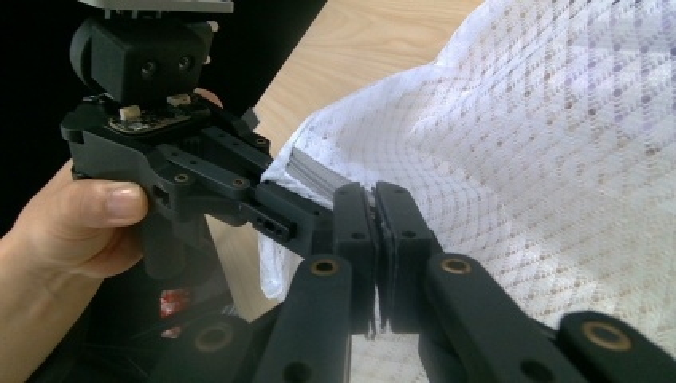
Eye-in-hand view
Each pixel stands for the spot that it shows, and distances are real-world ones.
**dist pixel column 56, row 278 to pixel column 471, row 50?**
264 millimeters

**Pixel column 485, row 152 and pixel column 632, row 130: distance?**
56 millimeters

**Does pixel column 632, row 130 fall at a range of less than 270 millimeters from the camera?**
yes

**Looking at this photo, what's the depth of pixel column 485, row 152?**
168 millimeters

